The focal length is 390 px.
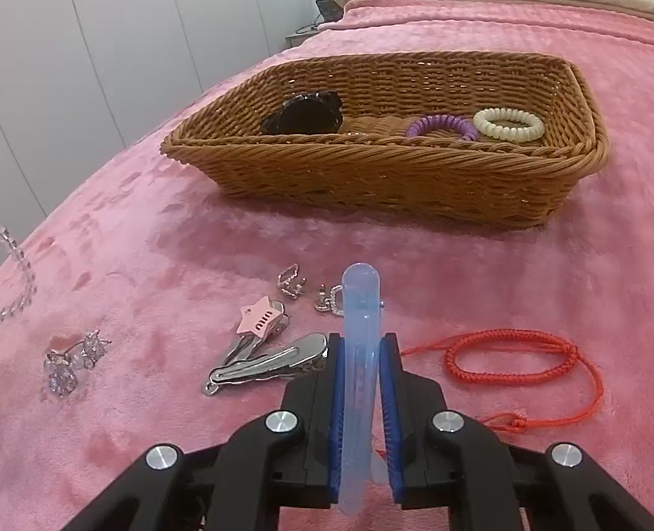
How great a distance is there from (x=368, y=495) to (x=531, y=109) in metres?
0.301

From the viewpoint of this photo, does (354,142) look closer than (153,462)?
No

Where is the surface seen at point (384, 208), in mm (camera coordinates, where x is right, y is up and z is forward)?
(35, 35, 235)

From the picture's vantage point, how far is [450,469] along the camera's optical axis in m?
0.069

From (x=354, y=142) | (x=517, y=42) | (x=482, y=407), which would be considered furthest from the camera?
(x=517, y=42)

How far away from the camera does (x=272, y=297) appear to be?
0.672 ft

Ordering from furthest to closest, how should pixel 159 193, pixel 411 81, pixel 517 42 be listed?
pixel 517 42, pixel 159 193, pixel 411 81

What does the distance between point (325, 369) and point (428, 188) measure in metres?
0.132

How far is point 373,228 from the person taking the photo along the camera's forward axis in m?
0.229

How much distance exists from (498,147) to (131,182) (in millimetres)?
369

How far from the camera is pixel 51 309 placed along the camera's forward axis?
0.245 metres

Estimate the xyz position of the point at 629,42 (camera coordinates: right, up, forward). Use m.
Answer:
(0.646, 0.487, 0.537)

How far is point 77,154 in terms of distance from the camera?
96.1 cm

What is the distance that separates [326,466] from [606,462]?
110 mm

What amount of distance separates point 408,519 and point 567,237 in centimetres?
16.8

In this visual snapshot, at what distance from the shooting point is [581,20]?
2.141ft

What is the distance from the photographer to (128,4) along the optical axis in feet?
3.070

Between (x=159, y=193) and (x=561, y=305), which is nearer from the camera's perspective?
(x=561, y=305)

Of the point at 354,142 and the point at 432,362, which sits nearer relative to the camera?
the point at 432,362

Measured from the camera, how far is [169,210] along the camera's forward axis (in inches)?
11.95

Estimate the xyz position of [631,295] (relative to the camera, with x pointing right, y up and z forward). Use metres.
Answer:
(0.150, -0.016, 0.148)

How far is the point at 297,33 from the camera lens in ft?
5.452

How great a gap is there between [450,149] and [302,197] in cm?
11.8
